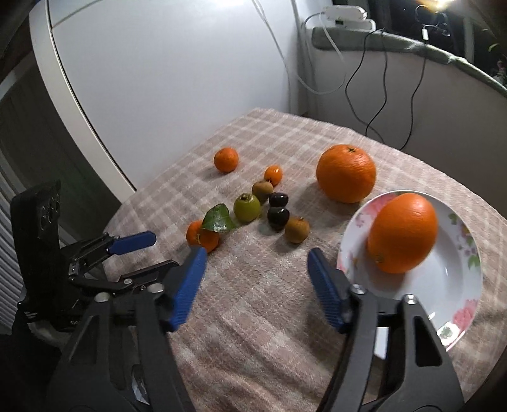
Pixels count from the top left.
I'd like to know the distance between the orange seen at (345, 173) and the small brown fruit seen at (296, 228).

7.7 centimeters

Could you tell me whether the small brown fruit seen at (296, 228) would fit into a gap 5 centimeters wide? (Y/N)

Y

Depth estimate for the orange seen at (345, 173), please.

18.7 centimeters

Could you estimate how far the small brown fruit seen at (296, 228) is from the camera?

19.3 centimeters

